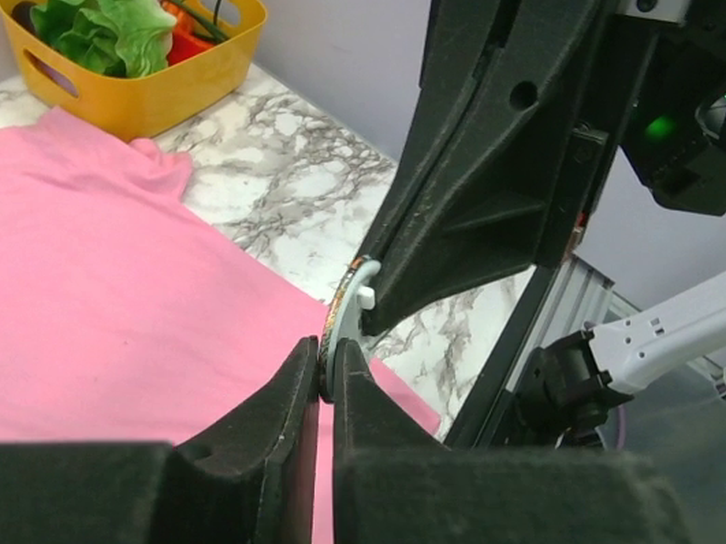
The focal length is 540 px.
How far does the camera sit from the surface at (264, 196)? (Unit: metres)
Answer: 0.716 m
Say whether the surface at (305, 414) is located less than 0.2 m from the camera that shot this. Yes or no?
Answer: Yes
